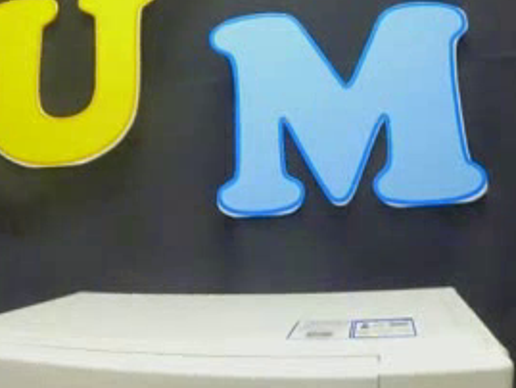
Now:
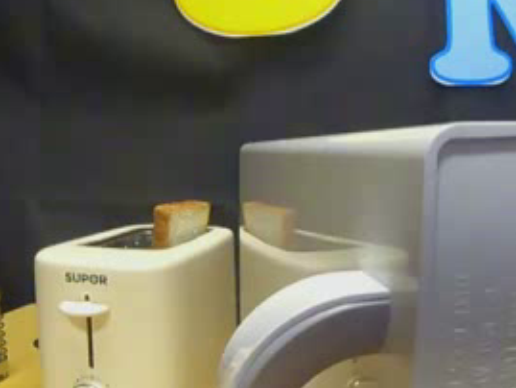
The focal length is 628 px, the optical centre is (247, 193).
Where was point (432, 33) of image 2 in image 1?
[222, 161]
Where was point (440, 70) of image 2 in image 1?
[227, 201]
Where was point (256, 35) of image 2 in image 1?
[53, 166]
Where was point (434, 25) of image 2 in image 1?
[224, 152]
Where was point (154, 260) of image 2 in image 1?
out of view
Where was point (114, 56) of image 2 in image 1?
out of view
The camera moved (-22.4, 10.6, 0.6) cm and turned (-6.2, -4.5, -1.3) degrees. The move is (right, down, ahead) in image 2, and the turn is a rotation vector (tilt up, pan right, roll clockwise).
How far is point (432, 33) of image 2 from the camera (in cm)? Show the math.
Match in image 1: (222, 161)
Lens distortion: too large to triangulate
Depth by eye ~ 81.2 cm
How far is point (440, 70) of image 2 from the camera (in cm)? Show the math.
Match in image 1: (227, 201)
Lens distortion: too large to triangulate
Depth by eye ~ 80.8 cm
